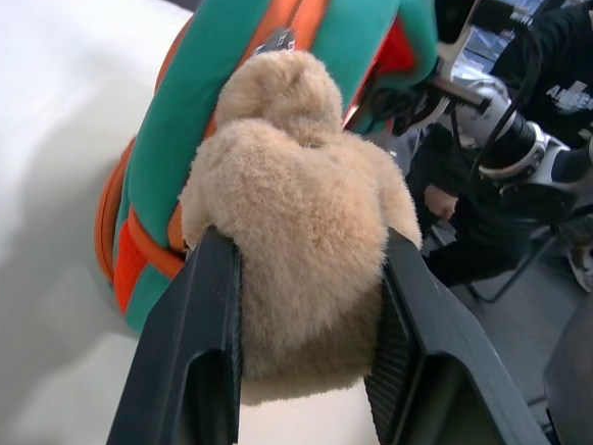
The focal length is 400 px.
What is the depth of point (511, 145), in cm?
37.0
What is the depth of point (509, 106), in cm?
35.1
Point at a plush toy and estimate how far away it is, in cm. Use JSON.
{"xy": [296, 211], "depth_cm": 6.9}
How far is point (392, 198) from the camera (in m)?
0.079
